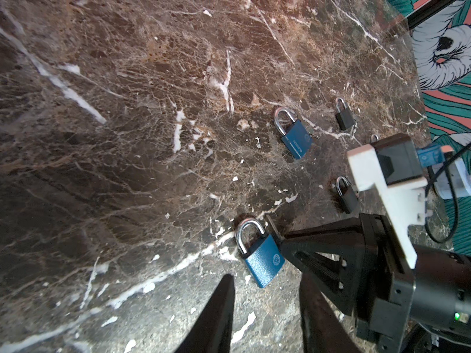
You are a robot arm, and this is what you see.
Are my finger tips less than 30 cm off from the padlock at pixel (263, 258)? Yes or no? Yes.
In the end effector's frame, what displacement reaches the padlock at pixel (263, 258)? Right by 0.1 cm / down by 7.4 cm / forward by 7.8 cm.
